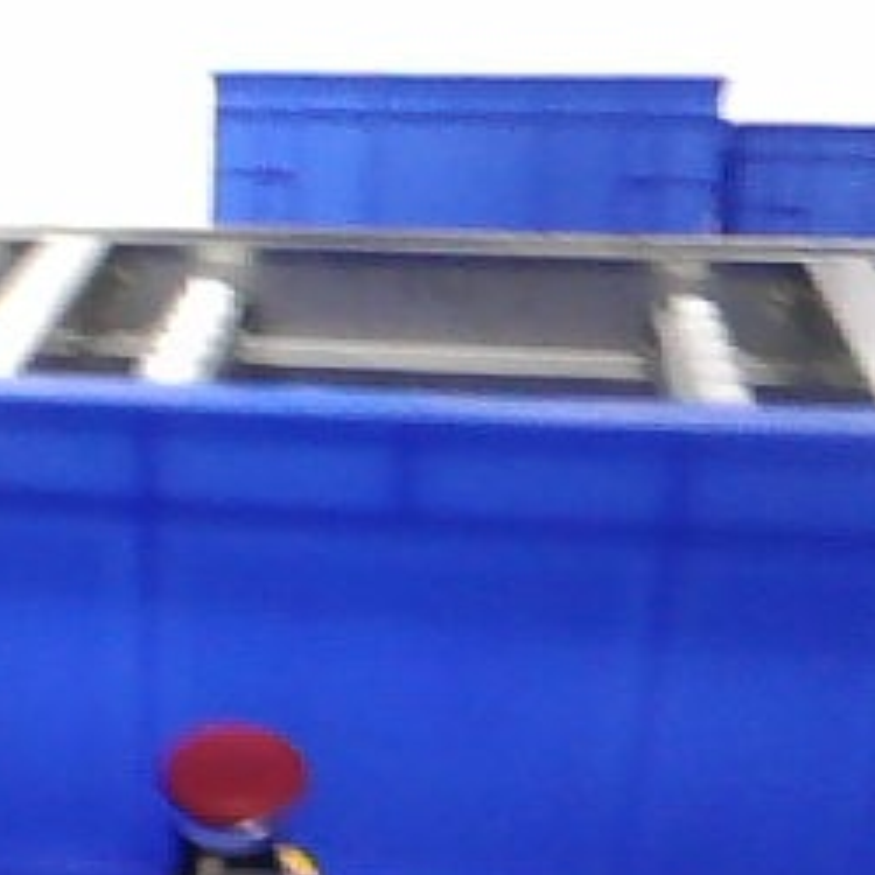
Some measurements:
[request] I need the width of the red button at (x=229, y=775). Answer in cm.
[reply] 3.5
